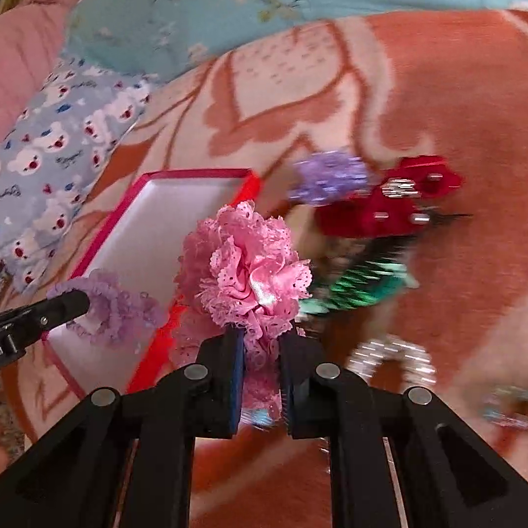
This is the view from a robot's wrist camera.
open gripper how much for the lilac ruffled clip at (331,175)? Answer in cm. Answer: 5.9 cm.
Which is nearer in depth, the lilac ruffled clip at (331,175) or the pale blue bear-print pillow at (11,215)? Answer: The lilac ruffled clip.
i need the depth for the blanket at (381,72)
Answer in cm. Answer: 32.9 cm.
Can you estimate how far the blanket at (381,72) is from the pale blue bear-print pillow at (11,215)? Answer in cm. Answer: 65.5 cm.
